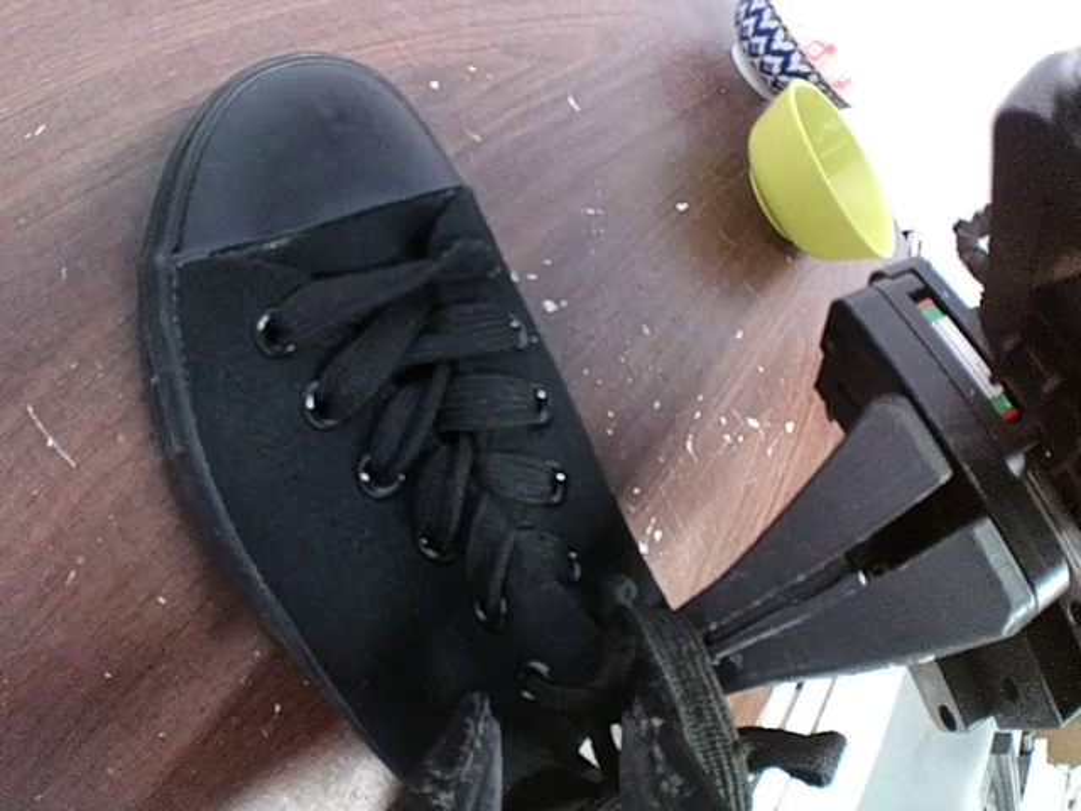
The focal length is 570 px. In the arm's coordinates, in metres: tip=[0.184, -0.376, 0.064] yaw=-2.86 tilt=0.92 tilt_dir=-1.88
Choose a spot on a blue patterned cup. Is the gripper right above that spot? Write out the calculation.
Blue patterned cup: at (767, 54)
Where the gripper would land: (545, 712)
Error right in the image ≈ 0.169 m
Error up in the image ≈ 0.331 m
Image right, in the arm's axes = (cos(yaw), sin(yaw)) = (cos(-2.86), sin(-2.86)) = (-0.961, -0.278)
Image up, in the arm's axes = (-sin(yaw), cos(yaw)) = (0.278, -0.961)
Move = error right × image right + error up × image up = 0.169 × (-0.961, -0.278) + 0.331 × (0.278, -0.961) = (-0.070, -0.365) m
Target = tip + move = (0.184, -0.376) + (-0.070, -0.365) = (0.114, -0.741) m
Distance to move = √((-0.070)² + (-0.365)²) = 0.372 m
Lined up (within 0.02 m)? 0.372 ≥ 0.02, so no
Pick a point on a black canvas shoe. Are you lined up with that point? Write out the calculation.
Black canvas shoe: at (374, 438)
Where the gripper would land: (545, 712)
Error right in the image ≈ -0.034 m
Error up in the image ≈ 0.049 m
Image right, in the arm's axes = (cos(yaw), sin(yaw)) = (cos(-2.86), sin(-2.86)) = (-0.961, -0.278)
Image up, in the arm's axes = (-sin(yaw), cos(yaw)) = (0.278, -0.961)
Move = error right × image right + error up × image up = -0.034 × (-0.961, -0.278) + 0.049 × (0.278, -0.961) = (0.046, -0.038) m
Target = tip + move = (0.184, -0.376) + (0.046, -0.038) = (0.230, -0.414) m
Distance to move = √(0.046² + (-0.038)²) = 0.060 m
Lined up (within 0.02 m)? 0.060 ≥ 0.02, so no
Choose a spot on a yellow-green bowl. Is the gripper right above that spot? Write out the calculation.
Yellow-green bowl: at (816, 186)
Where the gripper would land: (545, 712)
Error right in the image ≈ 0.157 m
Error up in the image ≈ 0.205 m
Image right, in the arm's axes = (cos(yaw), sin(yaw)) = (cos(-2.86), sin(-2.86)) = (-0.961, -0.278)
Image up, in the arm's axes = (-sin(yaw), cos(yaw)) = (0.278, -0.961)
Move = error right × image right + error up × image up = 0.157 × (-0.961, -0.278) + 0.205 × (0.278, -0.961) = (-0.094, -0.241) m
Target = tip + move = (0.184, -0.376) + (-0.094, -0.241) = (0.090, -0.617) m
Distance to move = √((-0.094)² + (-0.241)²) = 0.259 m
Lined up (within 0.02 m)? 0.259 ≥ 0.02, so no
